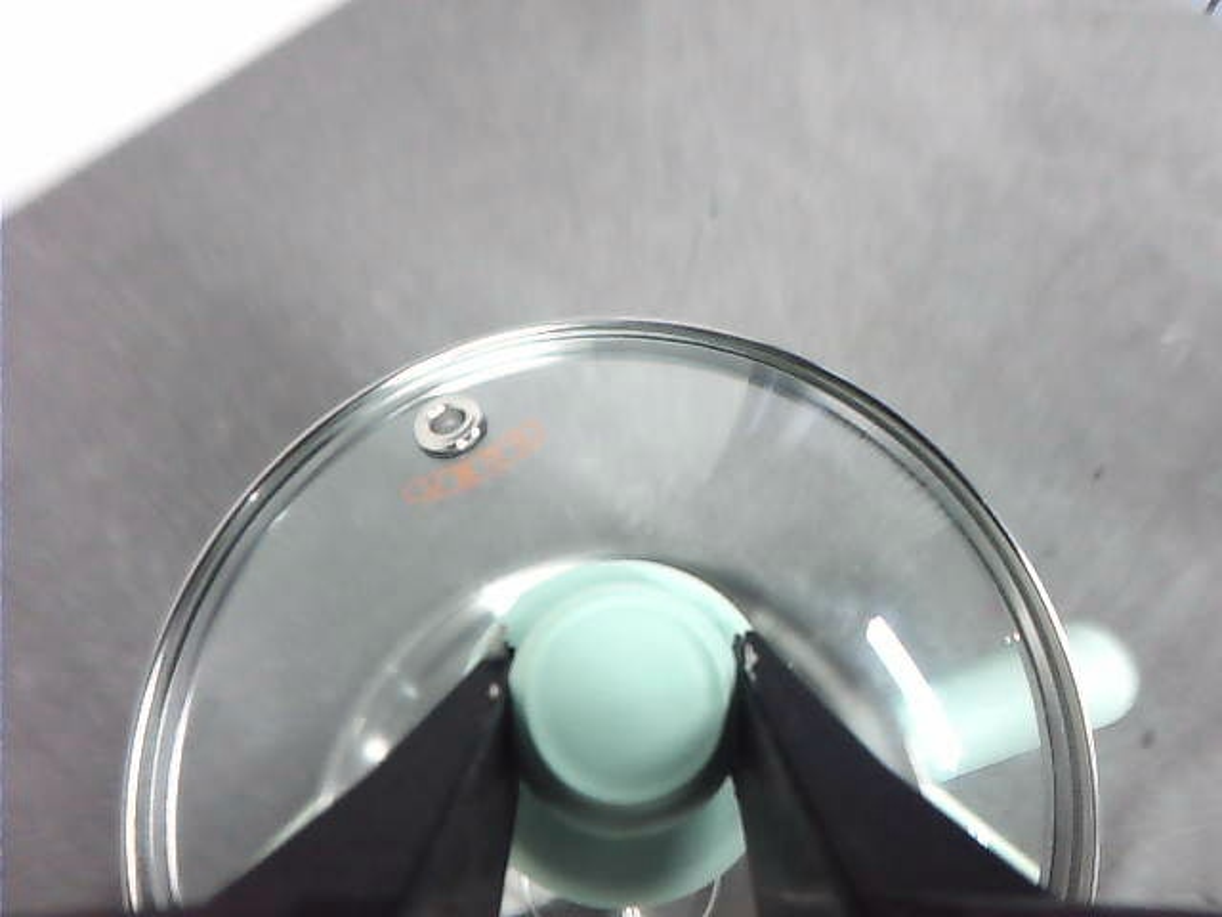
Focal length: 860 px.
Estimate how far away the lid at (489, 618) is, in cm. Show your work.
Physical size ≈ 15.5 cm
Edges: (168, 618), (1054, 618)
Apparent size = 1054 − 168 = 886 px
Depth = focal length × physical size / apparent size = 860 × 15.5 / 886 = 15.0 cm
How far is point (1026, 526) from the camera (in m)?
0.414
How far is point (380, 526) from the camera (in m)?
0.168
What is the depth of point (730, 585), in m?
0.164
